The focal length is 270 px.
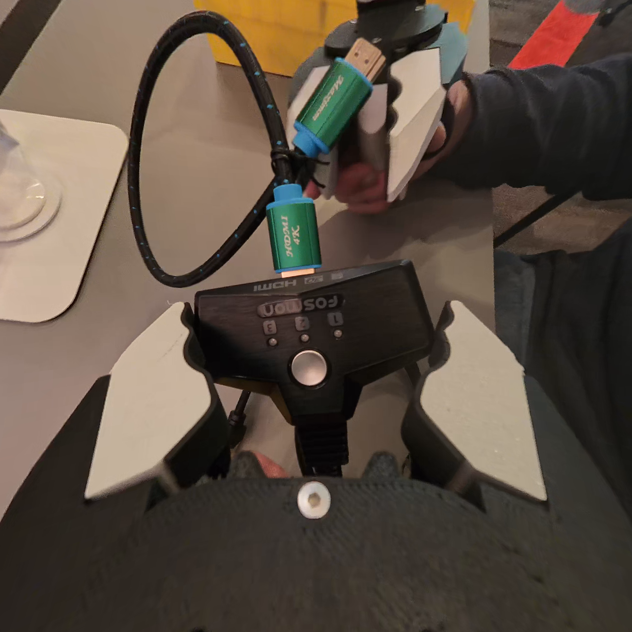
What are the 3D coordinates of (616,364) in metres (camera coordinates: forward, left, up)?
(0.213, -0.241, -0.039)

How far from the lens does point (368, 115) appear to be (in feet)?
0.583

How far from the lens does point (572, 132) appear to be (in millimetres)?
253

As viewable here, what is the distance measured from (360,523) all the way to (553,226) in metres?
1.597

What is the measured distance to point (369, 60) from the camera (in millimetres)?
114

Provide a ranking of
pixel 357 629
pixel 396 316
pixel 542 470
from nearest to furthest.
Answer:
pixel 357 629, pixel 542 470, pixel 396 316

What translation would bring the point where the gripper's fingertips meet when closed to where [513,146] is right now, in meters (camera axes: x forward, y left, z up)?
(0.118, -0.194, 0.156)

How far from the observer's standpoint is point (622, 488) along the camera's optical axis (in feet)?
0.668

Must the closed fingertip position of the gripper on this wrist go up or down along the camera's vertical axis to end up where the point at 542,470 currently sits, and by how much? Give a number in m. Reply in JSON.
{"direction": "down", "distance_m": 0.044}

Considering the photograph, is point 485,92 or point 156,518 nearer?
point 156,518

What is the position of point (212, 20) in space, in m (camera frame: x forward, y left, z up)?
(0.115, 0.045, 0.128)

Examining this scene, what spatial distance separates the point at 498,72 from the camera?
24.0 centimetres

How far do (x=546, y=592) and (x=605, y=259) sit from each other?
1.050ft

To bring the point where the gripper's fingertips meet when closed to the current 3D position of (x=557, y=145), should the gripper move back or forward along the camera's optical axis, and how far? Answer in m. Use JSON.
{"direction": "forward", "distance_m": 0.117}

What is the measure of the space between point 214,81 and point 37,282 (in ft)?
0.986

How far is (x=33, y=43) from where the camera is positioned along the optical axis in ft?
1.055

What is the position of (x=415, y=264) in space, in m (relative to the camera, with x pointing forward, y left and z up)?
(0.280, -0.106, 0.054)

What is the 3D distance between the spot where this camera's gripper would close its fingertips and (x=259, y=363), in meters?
0.051

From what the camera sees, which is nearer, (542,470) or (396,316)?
(542,470)

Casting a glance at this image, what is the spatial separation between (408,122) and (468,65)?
38.4 centimetres

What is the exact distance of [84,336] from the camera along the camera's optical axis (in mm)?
241

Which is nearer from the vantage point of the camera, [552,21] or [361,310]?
[361,310]

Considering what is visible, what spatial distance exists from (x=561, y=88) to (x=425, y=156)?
16.3cm

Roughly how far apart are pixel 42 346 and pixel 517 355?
0.464 meters

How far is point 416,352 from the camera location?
0.103m

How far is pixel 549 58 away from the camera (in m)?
0.952

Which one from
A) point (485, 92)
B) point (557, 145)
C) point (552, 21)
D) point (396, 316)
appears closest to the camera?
point (396, 316)
